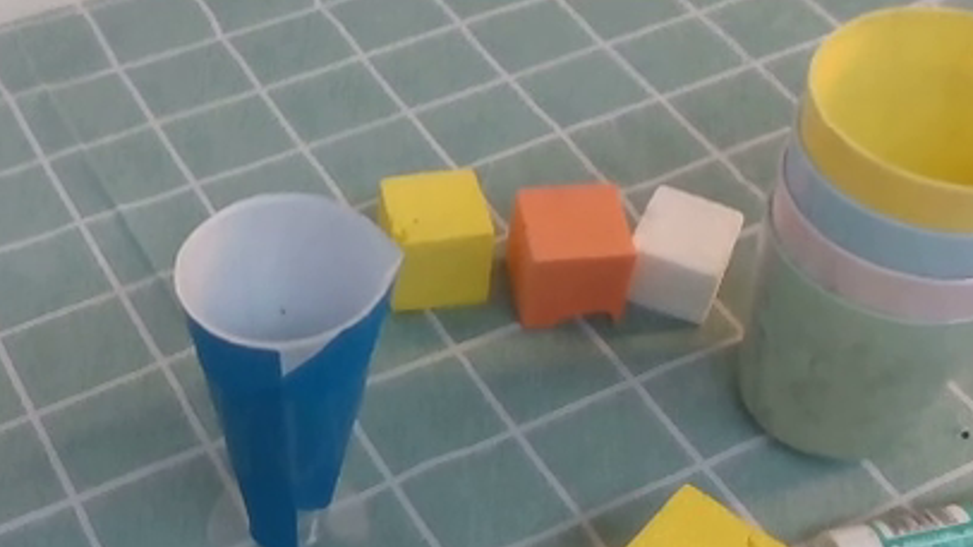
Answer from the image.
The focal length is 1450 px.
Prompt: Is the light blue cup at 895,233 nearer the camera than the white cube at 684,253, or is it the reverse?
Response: The light blue cup

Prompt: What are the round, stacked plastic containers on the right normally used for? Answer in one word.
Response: Drinking

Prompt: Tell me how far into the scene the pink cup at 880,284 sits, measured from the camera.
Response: Approx. 403mm

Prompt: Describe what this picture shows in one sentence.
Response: A rolled blue paper cone, several coloured cubes and a stack of pastel cups sit on a green surface with a white grid pattern.

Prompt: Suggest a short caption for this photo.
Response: Cubes and cups on a green grid

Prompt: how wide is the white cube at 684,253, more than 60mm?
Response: No

